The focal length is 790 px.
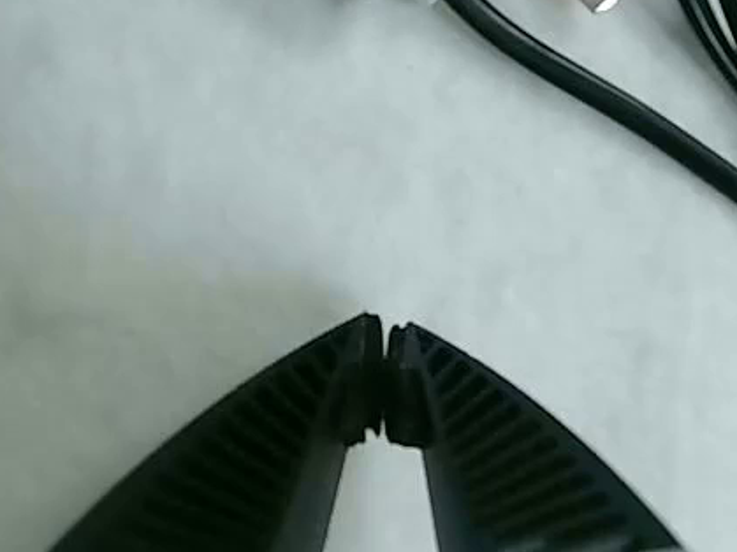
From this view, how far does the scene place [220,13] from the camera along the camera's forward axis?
14.2 centimetres

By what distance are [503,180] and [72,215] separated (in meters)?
0.076

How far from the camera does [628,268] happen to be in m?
0.148

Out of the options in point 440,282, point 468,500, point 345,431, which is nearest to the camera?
point 468,500

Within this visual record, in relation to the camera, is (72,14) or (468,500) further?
(72,14)

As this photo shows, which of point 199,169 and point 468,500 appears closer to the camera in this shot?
point 468,500

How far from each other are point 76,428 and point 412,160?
0.241 feet

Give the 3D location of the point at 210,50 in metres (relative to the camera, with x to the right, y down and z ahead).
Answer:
(-0.028, -0.040, 0.141)

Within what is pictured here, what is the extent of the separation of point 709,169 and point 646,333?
34mm

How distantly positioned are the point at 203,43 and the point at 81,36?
0.020 m

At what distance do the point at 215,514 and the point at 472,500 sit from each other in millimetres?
29

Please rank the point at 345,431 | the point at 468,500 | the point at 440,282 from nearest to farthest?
the point at 468,500
the point at 345,431
the point at 440,282

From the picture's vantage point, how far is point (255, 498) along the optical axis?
94mm

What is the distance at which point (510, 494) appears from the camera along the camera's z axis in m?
0.094

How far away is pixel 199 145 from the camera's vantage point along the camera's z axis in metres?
0.141

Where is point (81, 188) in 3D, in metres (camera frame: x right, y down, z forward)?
(-0.048, -0.015, 0.139)

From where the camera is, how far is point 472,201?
0.145m

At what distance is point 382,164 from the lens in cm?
14.4

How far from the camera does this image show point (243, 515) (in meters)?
0.092

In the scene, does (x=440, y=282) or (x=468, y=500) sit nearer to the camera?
(x=468, y=500)

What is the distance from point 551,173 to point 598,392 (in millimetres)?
42

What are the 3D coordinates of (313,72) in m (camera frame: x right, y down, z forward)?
(-0.010, -0.037, 0.143)

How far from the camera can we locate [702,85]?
149 millimetres
